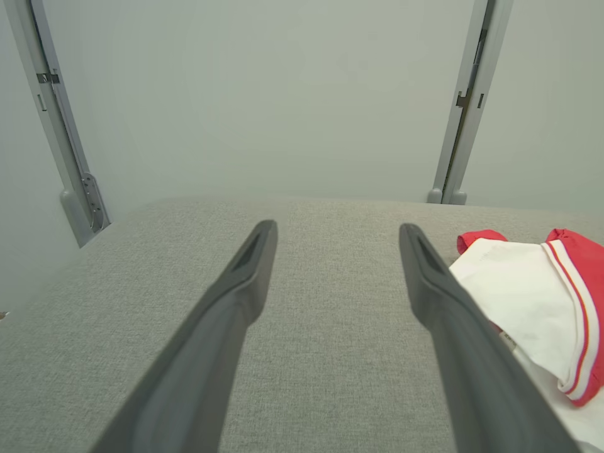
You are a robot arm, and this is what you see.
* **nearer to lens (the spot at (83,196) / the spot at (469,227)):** spot at (469,227)
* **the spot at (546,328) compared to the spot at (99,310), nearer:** spot at (546,328)
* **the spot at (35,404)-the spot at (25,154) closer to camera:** spot at (35,404)
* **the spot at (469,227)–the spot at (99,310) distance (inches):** 17
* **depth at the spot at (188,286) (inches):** 12
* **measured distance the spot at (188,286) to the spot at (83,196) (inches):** 30
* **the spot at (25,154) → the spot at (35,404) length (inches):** 25
